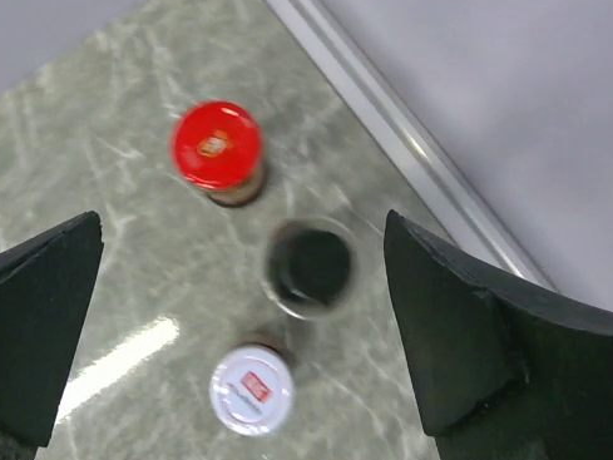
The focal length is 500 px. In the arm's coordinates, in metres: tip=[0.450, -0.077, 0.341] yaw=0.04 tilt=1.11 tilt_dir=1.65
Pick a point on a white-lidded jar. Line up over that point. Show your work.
White-lidded jar: pixel (251, 390)
Spot straight below the gripper: (286, 264)
Offset right in the picture: about -0.022 m
Offset up in the picture: about -0.093 m
Picture right, in the arm's axes = (cos(yaw), sin(yaw)) = (cos(0.04), sin(0.04)) = (0.999, 0.040)
Picture up, in the arm's axes = (-sin(yaw), cos(yaw)) = (-0.040, 0.999)
Move = offset right * picture right + offset up * picture up = -0.022 * (0.999, 0.040) + (-0.093) * (-0.040, 0.999) = (-0.018, -0.094) m
Target = tip + move = (0.450, -0.077) + (-0.018, -0.094) = (0.432, -0.171) m
Distance to move = sqrt((-0.018)^2 + (-0.094)^2) = 0.096 m
Lined up already (within 0.02 m)? 0.096 >= 0.02, so no
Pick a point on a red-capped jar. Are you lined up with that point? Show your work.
Red-capped jar: pixel (217, 149)
Spot straight below the gripper: (286, 264)
Offset right in the picture: about -0.042 m
Offset up in the picture: about 0.077 m
Picture right, in the arm's axes = (cos(yaw), sin(yaw)) = (cos(0.04), sin(0.04)) = (0.999, 0.040)
Picture up, in the arm's axes = (-sin(yaw), cos(yaw)) = (-0.040, 0.999)
Move = offset right * picture right + offset up * picture up = -0.042 * (0.999, 0.040) + 0.077 * (-0.040, 0.999) = (-0.045, 0.075) m
Target = tip + move = (0.450, -0.077) + (-0.045, 0.075) = (0.405, -0.002) m
Distance to move = sqrt((-0.045)^2 + 0.075^2) = 0.087 m
Lined up (within 0.02 m)? 0.087 >= 0.02, so no
